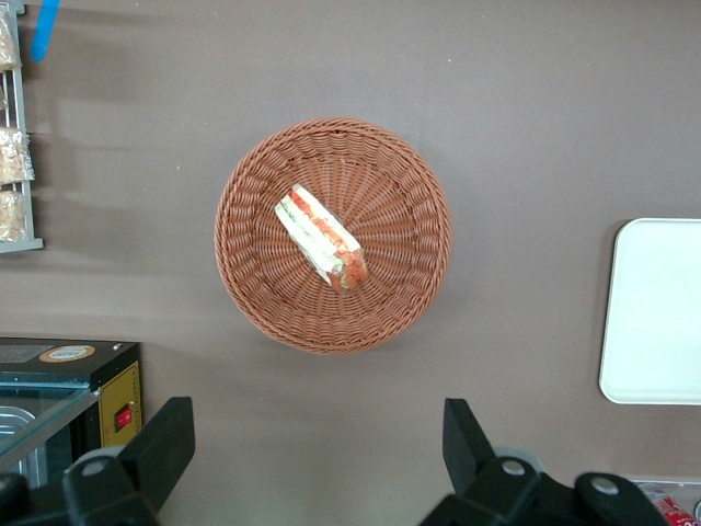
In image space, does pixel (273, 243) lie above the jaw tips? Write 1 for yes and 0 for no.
1
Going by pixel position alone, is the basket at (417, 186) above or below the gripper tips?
above
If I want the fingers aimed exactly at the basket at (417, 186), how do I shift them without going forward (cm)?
right: 9.5, up: 9.2
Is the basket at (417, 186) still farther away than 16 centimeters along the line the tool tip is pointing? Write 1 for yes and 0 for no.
1
